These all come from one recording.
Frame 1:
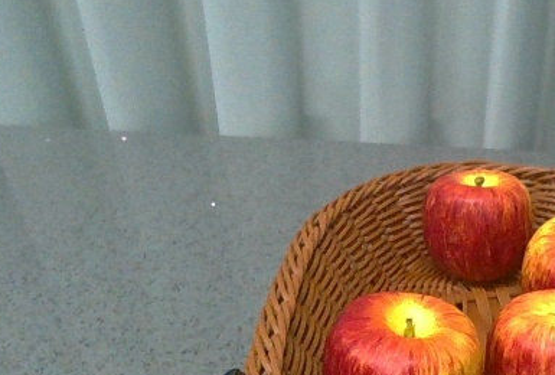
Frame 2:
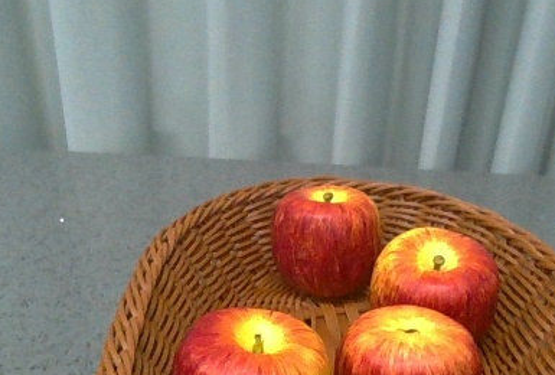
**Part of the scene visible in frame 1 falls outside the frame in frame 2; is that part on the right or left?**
left

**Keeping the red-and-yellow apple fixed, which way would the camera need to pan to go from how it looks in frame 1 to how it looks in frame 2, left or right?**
right

